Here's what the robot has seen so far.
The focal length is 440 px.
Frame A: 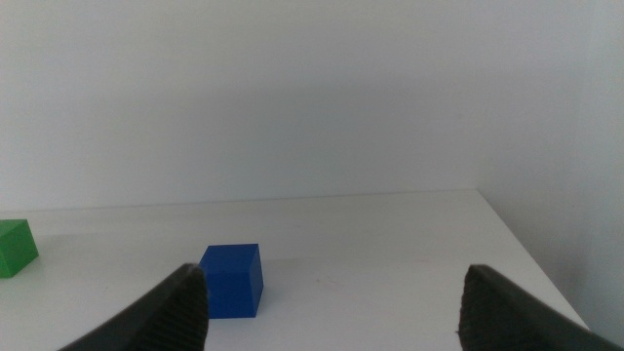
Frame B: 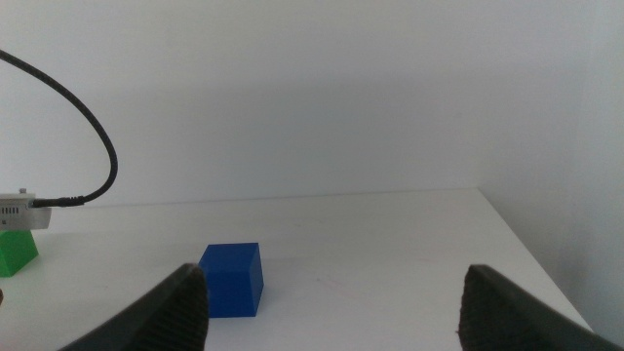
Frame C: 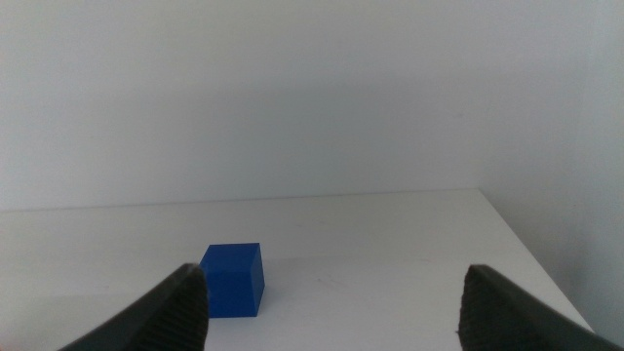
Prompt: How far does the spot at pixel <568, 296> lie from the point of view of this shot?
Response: Approximately 0.671 meters.

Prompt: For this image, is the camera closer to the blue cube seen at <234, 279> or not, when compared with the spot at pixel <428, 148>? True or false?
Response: True.

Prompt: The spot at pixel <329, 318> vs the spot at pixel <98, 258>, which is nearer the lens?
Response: The spot at pixel <329, 318>.

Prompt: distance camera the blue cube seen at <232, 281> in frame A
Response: Approximately 0.394 meters.

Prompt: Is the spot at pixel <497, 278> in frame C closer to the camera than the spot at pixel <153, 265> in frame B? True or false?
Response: True.

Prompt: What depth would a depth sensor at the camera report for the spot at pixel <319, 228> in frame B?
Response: Approximately 0.576 meters.

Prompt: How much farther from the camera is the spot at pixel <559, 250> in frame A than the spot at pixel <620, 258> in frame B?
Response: 0.139 meters.

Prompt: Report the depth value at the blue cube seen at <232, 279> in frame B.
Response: Approximately 0.393 meters.

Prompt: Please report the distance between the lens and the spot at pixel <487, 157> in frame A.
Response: Approximately 0.643 meters.

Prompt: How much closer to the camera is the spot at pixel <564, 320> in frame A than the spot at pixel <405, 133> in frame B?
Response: 0.548 meters.

